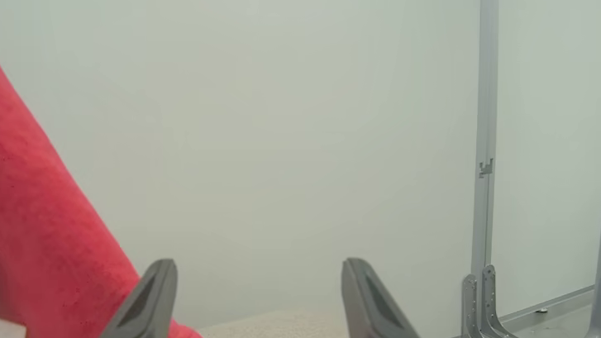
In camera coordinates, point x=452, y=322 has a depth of 100.8 centimetres.
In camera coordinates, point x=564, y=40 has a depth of 102.4 centimetres.
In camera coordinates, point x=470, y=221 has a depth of 99.4 centimetres.
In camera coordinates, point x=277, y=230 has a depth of 82.5 centimetres.
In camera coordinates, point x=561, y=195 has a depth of 108.7 centimetres.
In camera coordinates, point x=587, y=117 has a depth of 107.9 centimetres.
